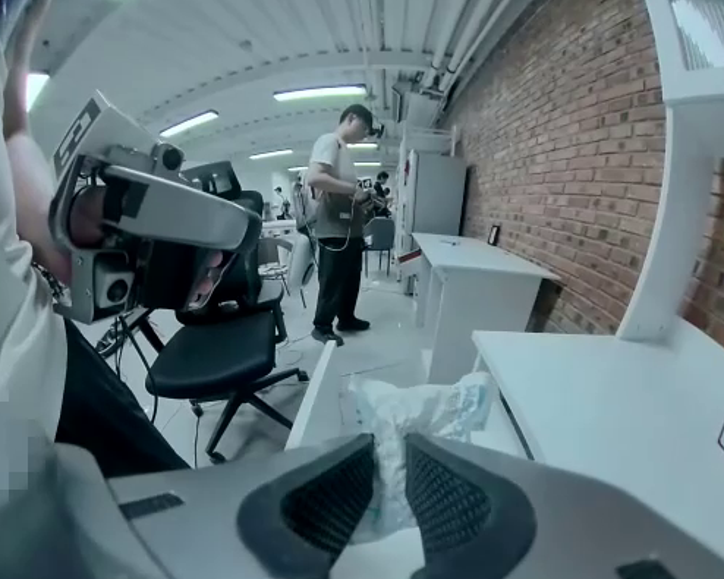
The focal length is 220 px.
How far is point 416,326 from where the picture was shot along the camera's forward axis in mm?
1843

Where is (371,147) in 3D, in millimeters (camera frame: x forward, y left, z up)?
(4295, -141, 2961)

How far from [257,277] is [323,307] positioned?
26.99 inches

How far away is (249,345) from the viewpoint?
805mm

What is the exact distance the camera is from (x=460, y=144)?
2292mm

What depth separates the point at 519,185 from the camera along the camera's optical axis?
1.16m

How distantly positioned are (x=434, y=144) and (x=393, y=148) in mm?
2102

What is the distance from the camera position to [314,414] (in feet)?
0.76

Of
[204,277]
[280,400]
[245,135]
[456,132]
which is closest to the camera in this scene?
[204,277]

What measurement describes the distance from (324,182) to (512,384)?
1.29 meters

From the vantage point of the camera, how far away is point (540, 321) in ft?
3.00

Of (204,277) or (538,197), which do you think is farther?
(538,197)

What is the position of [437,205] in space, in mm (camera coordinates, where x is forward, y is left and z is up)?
(2127, -744, 864)

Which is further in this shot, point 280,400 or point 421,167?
point 421,167

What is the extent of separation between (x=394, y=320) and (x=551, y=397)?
5.856 ft

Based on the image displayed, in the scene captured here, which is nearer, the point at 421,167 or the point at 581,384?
the point at 581,384

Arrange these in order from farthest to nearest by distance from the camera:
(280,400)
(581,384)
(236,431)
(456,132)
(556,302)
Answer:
(456,132) → (280,400) → (236,431) → (556,302) → (581,384)

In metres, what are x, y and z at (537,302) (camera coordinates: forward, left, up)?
(0.954, -0.916, -0.045)

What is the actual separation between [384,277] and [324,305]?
5.114 ft

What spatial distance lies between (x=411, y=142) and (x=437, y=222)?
46.37 inches

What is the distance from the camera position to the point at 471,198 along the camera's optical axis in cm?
200.3

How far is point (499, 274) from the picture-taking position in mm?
828

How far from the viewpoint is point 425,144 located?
8.118 ft
